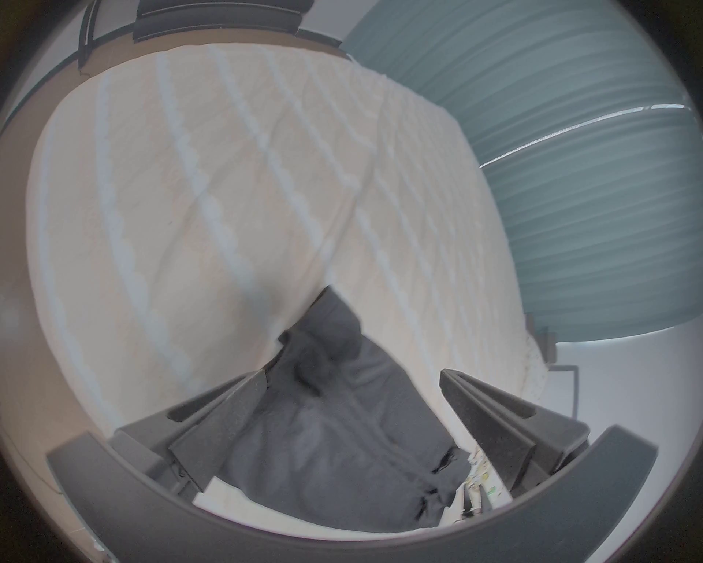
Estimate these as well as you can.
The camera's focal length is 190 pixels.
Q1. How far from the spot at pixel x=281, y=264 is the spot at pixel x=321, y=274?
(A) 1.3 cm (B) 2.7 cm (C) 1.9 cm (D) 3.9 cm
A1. D

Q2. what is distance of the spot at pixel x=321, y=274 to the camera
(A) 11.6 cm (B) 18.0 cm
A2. B

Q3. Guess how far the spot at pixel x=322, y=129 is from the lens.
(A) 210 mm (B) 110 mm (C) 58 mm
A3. A

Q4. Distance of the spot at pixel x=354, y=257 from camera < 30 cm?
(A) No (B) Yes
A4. B

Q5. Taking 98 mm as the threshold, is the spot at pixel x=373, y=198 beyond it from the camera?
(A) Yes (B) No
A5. A

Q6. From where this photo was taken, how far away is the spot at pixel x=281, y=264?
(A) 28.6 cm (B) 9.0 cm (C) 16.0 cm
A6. C

